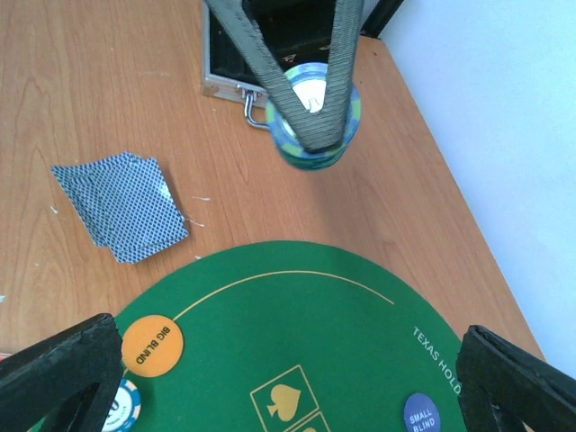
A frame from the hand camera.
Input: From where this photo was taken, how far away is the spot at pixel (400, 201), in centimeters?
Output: 50.8 centimeters
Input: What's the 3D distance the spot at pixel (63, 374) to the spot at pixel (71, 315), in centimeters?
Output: 24.9 centimeters
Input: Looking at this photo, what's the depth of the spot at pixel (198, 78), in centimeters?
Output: 45.2 centimeters
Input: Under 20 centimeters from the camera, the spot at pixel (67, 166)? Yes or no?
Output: No
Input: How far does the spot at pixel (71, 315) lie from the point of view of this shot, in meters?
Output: 0.281 meters
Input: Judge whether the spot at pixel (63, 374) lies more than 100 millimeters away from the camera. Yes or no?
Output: No
